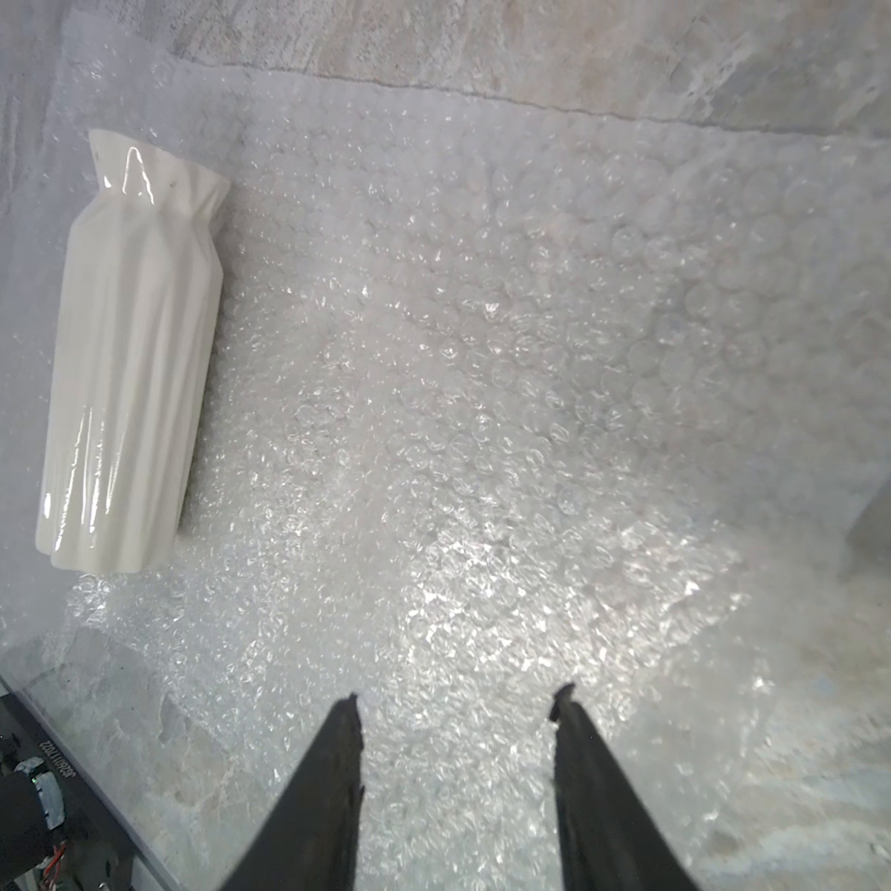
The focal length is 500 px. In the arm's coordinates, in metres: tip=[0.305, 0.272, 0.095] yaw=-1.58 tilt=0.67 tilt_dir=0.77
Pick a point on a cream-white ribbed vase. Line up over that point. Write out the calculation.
Cream-white ribbed vase: pixel (142, 283)
Going straight down, the gripper lands at: (604, 609)
Offset right in the picture ~ -0.196 m
Offset up in the picture ~ 0.117 m
Picture right, in the arm's axes = (cos(yaw), sin(yaw)) = (cos(-1.58), sin(-1.58)) = (-0.009, -1.000)
Picture up, in the arm's axes = (-sin(yaw), cos(yaw)) = (1.000, -0.009)
Move = offset right * picture right + offset up * picture up = -0.196 * (-0.009, -1.000) + 0.117 * (1.000, -0.009) = (0.119, 0.195) m
New position = tip + move = (0.305, 0.272) + (0.119, 0.195) = (0.424, 0.467) m
Length of the move = sqrt(0.119**2 + 0.195**2) = 0.228 m
Already lined up (within 0.02 m)? 0.228 >= 0.02, so no
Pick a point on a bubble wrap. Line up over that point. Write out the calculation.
Bubble wrap: pixel (587, 350)
Going straight down, the gripper lands at: (604, 609)
Offset right in the picture ~ -0.006 m
Offset up in the picture ~ 0.081 m
Picture right, in the arm's axes = (cos(yaw), sin(yaw)) = (cos(-1.58), sin(-1.58)) = (-0.009, -1.000)
Picture up, in the arm's axes = (-sin(yaw), cos(yaw)) = (1.000, -0.009)
Move = offset right * picture right + offset up * picture up = -0.006 * (-0.009, -1.000) + 0.081 * (1.000, -0.009) = (0.081, 0.005) m
New position = tip + move = (0.305, 0.272) + (0.081, 0.005) = (0.386, 0.277) m
Length of the move = sqrt(0.081**2 + 0.005**2) = 0.081 m
Already lined up (within 0.02 m)? 0.081 >= 0.02, so no
